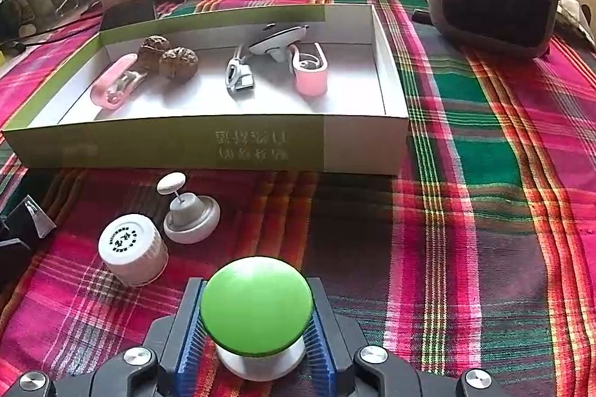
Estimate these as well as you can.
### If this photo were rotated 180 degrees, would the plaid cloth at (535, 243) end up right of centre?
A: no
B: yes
A

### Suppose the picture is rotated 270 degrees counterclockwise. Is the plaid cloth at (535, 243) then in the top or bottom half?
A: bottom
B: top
A

